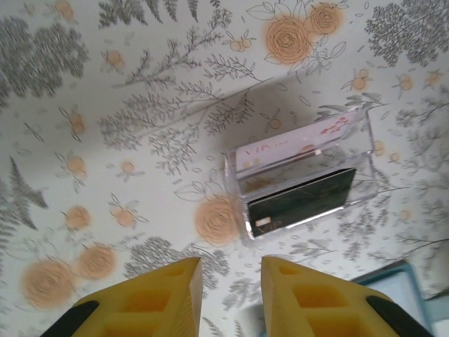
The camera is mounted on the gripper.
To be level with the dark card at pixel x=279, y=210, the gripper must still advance 10.2 cm.
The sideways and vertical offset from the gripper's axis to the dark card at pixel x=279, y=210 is 3.7 cm to the right and 4.6 cm down.
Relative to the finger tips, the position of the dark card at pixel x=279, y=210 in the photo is higher.
